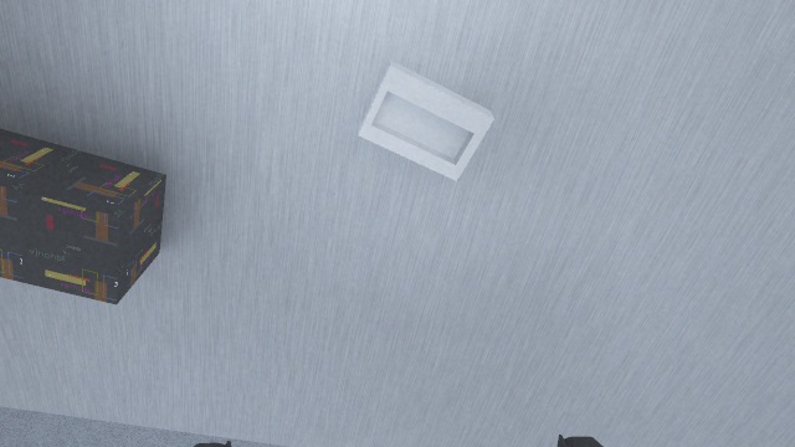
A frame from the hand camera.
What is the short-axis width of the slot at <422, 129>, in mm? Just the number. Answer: 24
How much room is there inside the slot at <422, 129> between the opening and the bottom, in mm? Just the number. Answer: 11
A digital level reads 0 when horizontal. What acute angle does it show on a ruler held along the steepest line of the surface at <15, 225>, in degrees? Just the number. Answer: 0
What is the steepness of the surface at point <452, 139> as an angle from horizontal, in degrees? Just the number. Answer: 0
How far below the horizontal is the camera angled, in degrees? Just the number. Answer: 61
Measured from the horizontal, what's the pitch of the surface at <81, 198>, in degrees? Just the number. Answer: 90
